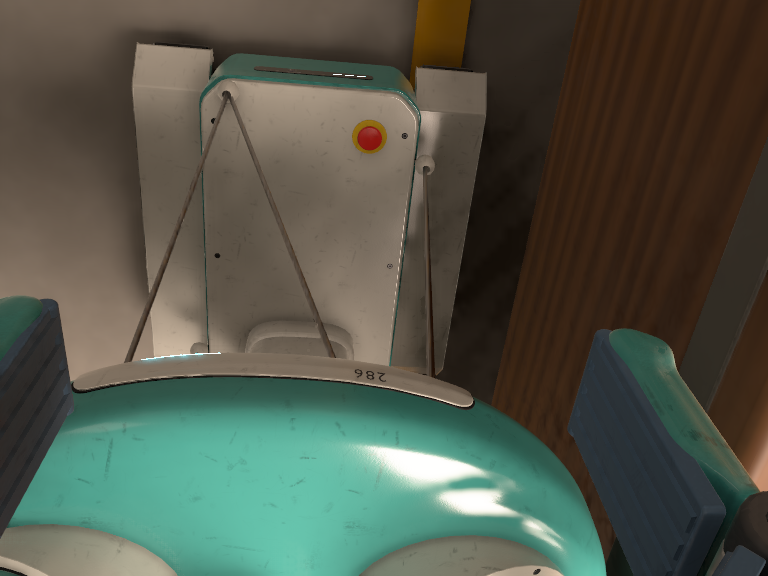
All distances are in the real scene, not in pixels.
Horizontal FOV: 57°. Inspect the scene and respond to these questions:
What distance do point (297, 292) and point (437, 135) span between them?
31.7 centimetres

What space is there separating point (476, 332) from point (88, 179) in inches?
30.17

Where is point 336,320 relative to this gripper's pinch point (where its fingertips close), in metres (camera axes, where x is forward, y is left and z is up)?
(0.989, 0.065, -0.037)

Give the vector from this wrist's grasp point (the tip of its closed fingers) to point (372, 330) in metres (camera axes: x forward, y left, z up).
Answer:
(1.002, 0.009, -0.053)

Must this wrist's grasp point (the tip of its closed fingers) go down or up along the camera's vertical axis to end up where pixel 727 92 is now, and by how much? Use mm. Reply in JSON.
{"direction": "up", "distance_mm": 171}

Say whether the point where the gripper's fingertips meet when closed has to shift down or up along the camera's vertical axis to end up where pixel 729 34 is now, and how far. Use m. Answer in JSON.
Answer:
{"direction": "up", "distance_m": 0.218}

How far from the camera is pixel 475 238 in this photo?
4.293 feet

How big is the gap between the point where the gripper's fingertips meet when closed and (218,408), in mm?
329

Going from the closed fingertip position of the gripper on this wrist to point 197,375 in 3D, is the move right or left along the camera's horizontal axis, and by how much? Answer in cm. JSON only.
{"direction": "left", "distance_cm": 11.2}

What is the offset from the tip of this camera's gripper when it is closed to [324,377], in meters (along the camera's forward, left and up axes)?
(0.338, 0.030, -0.045)

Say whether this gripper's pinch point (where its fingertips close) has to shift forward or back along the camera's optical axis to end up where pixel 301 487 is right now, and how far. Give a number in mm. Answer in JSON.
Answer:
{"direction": "forward", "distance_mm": 322}

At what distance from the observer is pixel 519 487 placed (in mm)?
480

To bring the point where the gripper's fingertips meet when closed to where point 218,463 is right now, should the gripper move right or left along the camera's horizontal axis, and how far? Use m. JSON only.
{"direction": "left", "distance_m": 0.094}

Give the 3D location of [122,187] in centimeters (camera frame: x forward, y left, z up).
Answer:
(122.4, 44.9, 17.3)

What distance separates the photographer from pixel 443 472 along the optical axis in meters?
0.46

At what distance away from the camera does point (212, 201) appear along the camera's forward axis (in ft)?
3.32

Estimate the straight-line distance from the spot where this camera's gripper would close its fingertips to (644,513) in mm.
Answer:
60

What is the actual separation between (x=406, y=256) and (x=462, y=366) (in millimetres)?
397

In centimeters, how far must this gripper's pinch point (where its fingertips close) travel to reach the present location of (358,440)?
32.6

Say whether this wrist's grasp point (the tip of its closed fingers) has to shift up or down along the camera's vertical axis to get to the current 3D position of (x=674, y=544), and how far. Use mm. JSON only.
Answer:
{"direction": "down", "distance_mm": 22}
